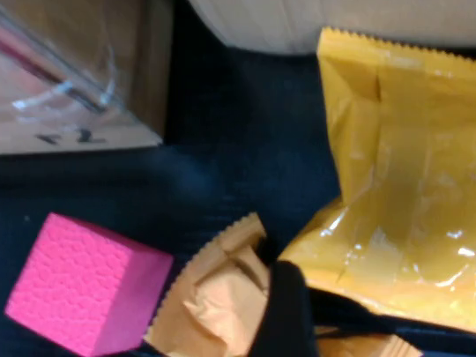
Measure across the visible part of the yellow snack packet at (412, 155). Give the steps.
Actual size ≈ 9.4 cm
Edge pixels: (384, 313), (431, 50)
Size in the image = sqrt((431 - 384)^2 + (313 - 50)^2) = 267 px
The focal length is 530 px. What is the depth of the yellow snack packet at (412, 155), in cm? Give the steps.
Distance from the camera = focal length * actual size / size in the image = 530 * 9.4 / 267 = 18.7 cm
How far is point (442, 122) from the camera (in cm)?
18.7
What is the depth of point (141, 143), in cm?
24.4
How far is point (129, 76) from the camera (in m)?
0.209
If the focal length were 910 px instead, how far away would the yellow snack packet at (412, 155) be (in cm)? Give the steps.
Distance from the camera = focal length * actual size / size in the image = 910 * 9.4 / 267 = 32.0 cm
